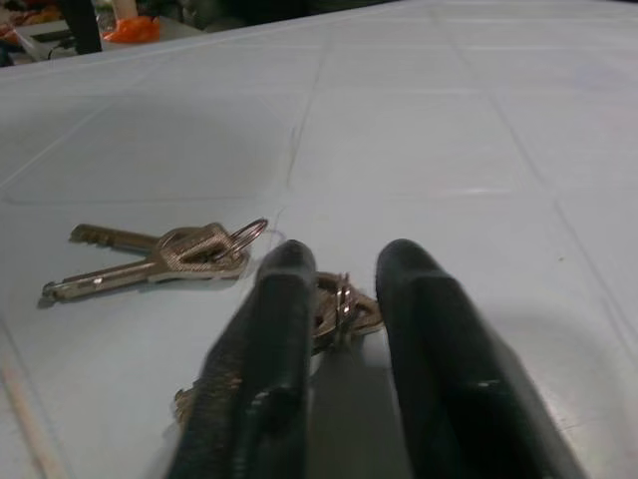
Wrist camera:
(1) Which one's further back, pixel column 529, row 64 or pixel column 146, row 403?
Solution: pixel column 529, row 64
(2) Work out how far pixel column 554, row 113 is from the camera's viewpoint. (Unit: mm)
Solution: about 225 mm
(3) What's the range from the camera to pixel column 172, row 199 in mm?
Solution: about 156 mm
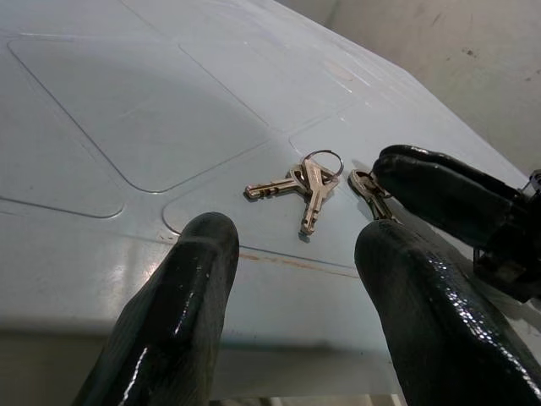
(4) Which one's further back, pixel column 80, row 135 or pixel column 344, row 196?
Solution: pixel column 344, row 196
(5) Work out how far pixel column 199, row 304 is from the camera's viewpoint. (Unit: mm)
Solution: about 65 mm
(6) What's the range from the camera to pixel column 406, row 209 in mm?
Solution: about 208 mm
